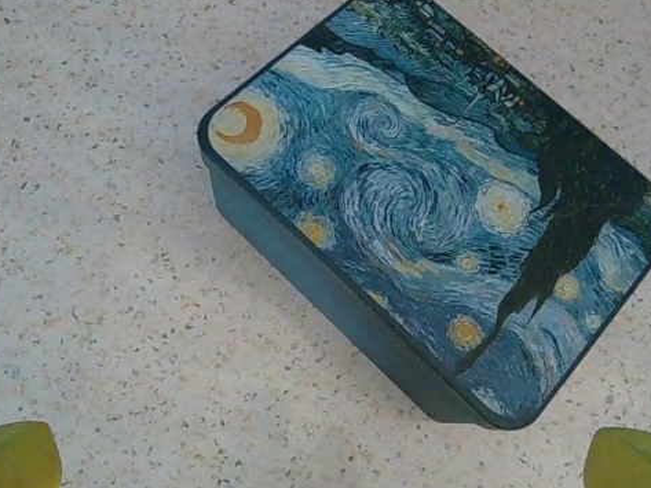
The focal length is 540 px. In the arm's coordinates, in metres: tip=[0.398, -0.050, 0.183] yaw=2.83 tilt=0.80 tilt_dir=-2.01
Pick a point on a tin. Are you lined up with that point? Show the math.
Tin: pixel (435, 202)
Spot straight below the gripper: (274, 441)
Error right in the image: about 0.059 m
Error up in the image: about 0.091 m
Image right, in the arm's axes = (cos(yaw), sin(yaw)) = (cos(2.83), sin(2.83)) = (-0.952, 0.307)
Image up, in the arm's axes = (-sin(yaw), cos(yaw)) = (-0.307, -0.952)
Move = error right * image right + error up * image up = 0.059 * (-0.952, 0.307) + 0.091 * (-0.307, -0.952) = (-0.084, -0.069) m
New position = tip + move = (0.398, -0.050) + (-0.084, -0.069) = (0.314, -0.119) m
Distance to move = sqrt((-0.084)^2 + (-0.069)^2) = 0.109 m
Lined up (within 0.02 m)? 0.109 >= 0.02, so no
